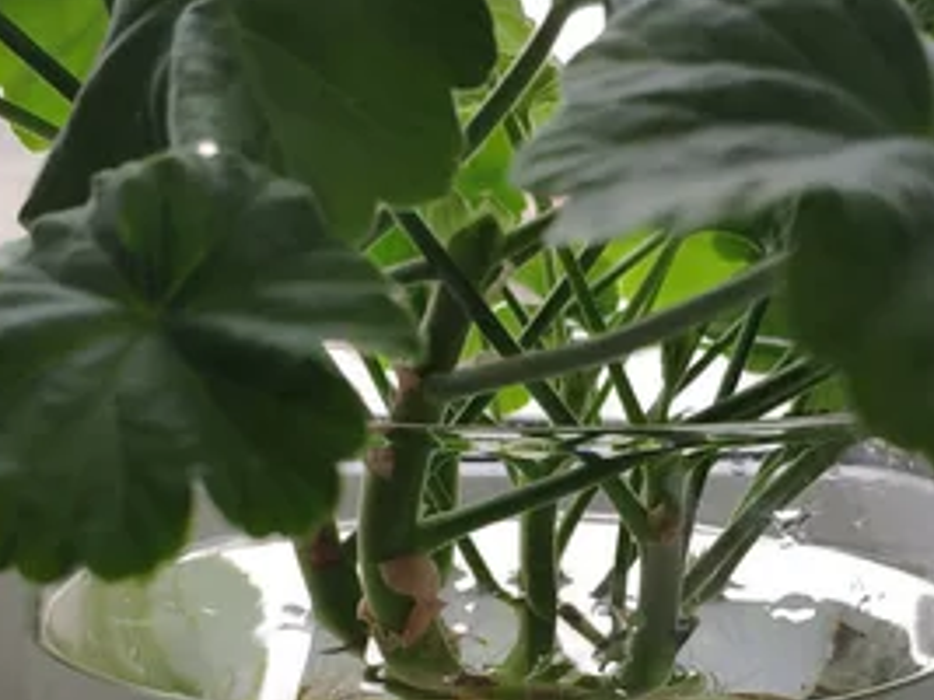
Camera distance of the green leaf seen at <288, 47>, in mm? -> 454 millimetres.
